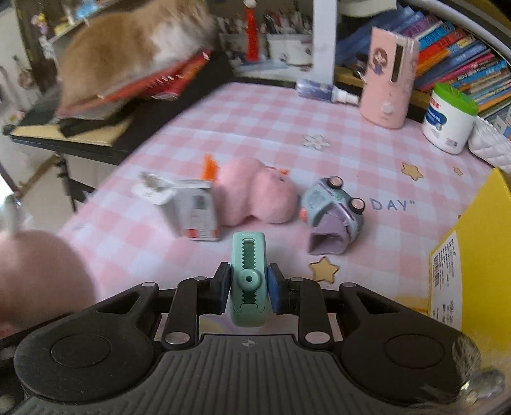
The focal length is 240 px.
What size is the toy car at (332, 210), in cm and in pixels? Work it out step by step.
True span ≈ 6.8 cm
Opposite edges: (325, 177), (341, 254)
Span in pixels = √((341 − 325)² + (254 − 177)²) = 79 px
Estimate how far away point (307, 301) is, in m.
0.08
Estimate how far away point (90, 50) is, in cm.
32.9
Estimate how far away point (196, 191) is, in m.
0.19
